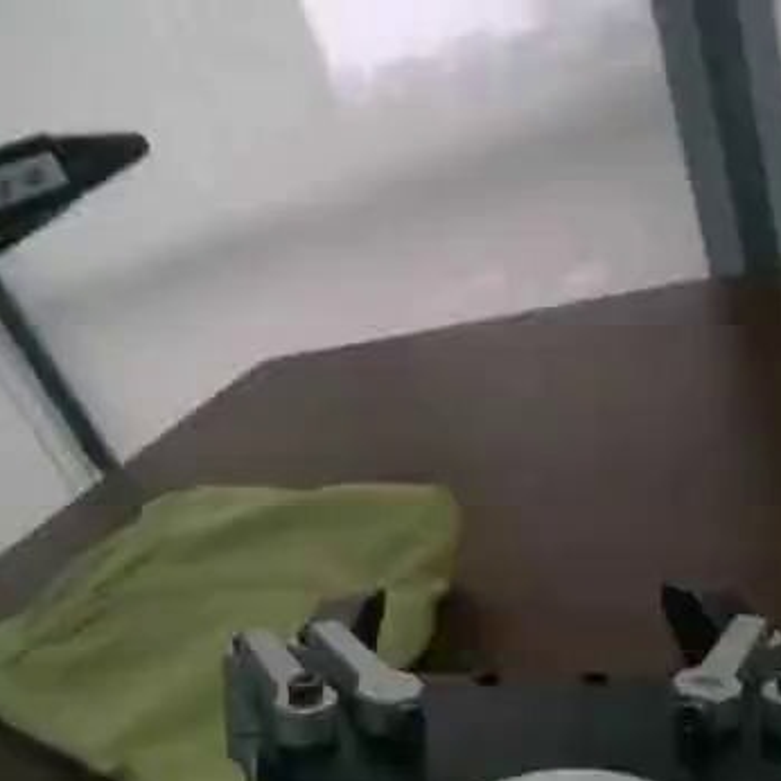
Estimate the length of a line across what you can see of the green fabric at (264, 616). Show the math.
Physical size ≈ 20.7 cm
Edge pixels: (73, 754), (442, 490)
Size in pixels = √((442 - 73)² + (754 - 490)²) = 454 px
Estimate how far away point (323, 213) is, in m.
0.894
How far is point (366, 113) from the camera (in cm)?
80.9
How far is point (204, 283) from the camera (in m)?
1.017
